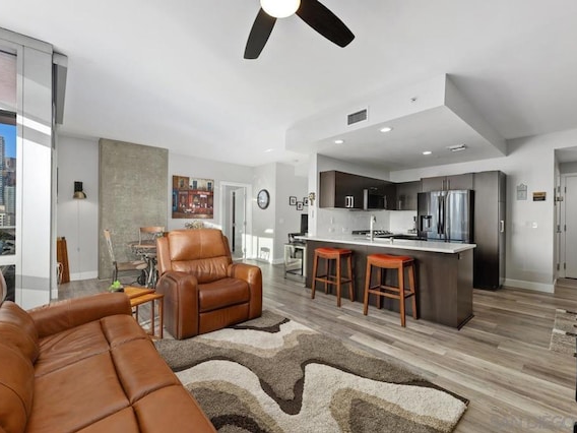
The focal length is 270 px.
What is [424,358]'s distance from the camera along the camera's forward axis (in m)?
2.33

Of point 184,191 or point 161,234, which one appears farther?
point 184,191

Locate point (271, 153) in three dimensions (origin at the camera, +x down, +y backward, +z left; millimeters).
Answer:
(-1432, -6294, 376)

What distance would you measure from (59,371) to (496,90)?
4.41 m

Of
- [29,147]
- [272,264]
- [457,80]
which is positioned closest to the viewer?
[29,147]

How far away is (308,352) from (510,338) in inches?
81.4

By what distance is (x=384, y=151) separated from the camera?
4733mm

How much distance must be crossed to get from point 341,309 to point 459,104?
2.83 metres

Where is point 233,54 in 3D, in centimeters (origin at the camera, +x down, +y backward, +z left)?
(-147, -250, 50)

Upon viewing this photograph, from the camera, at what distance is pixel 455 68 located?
2614 millimetres

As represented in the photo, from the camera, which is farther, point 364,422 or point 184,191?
point 184,191

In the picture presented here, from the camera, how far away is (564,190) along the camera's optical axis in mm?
5362

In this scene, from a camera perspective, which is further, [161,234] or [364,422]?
[161,234]

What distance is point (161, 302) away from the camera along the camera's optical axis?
267cm

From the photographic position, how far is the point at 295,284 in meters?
4.97

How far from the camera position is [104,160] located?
5284mm

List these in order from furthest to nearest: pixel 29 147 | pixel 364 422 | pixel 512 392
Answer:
pixel 29 147 > pixel 512 392 > pixel 364 422

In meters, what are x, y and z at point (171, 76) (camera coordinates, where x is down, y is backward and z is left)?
(-1.47, -2.91, 1.23)

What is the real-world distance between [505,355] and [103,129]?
20.2 ft

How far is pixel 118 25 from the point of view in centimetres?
217

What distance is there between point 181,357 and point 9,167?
2.08 m

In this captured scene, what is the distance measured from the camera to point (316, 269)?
413 centimetres

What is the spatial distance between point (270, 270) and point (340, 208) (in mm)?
2146
